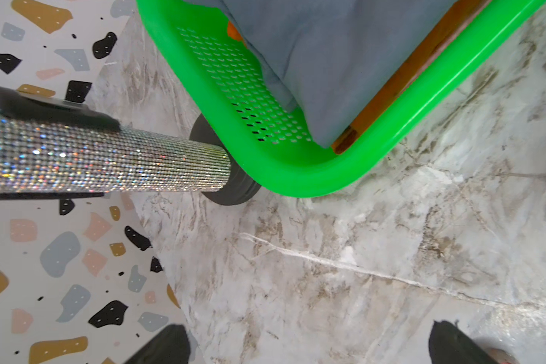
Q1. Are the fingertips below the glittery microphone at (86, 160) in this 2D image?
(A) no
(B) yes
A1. (B) yes

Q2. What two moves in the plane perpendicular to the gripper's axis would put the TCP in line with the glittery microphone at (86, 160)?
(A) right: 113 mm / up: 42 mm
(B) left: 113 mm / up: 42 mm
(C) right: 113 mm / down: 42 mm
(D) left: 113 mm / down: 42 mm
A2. (B) left: 113 mm / up: 42 mm

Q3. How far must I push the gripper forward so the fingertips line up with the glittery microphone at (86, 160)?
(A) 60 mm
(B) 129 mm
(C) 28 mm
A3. (A) 60 mm

